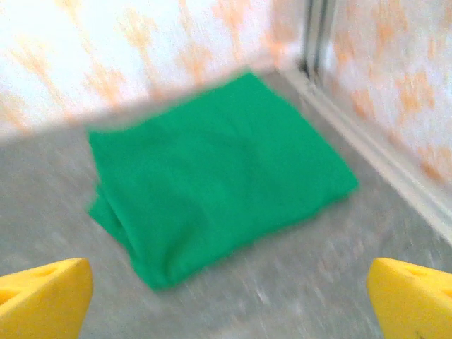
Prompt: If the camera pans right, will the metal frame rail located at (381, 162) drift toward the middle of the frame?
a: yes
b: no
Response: a

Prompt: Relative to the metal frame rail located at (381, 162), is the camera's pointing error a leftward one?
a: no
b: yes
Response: b

